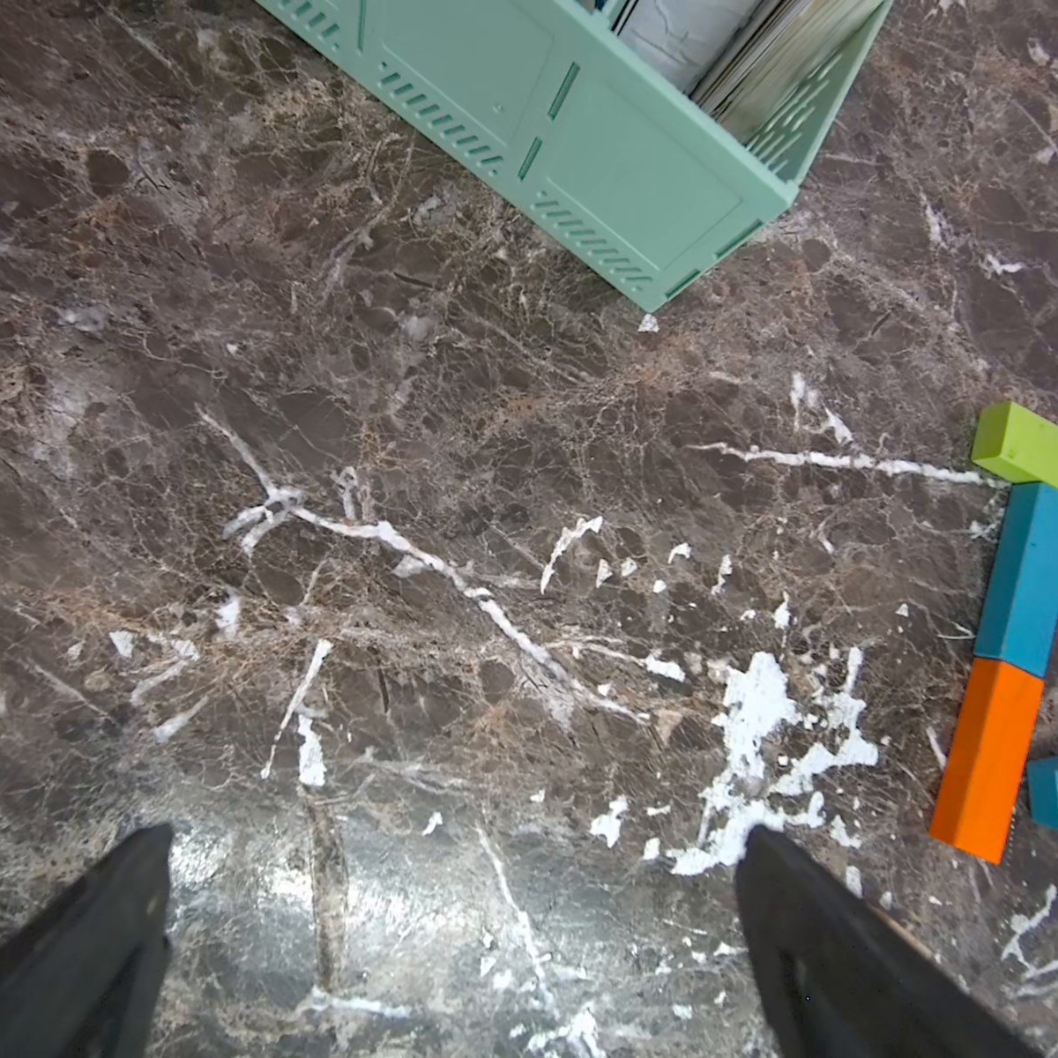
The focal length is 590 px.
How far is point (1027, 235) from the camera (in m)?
0.331
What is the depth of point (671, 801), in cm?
27.0
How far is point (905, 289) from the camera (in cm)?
31.2
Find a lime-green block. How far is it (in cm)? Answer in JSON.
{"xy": [1024, 446], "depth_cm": 30.4}
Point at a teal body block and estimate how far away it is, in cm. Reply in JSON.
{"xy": [1042, 519], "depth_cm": 30.3}
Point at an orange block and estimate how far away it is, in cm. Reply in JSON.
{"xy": [1001, 699], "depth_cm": 29.2}
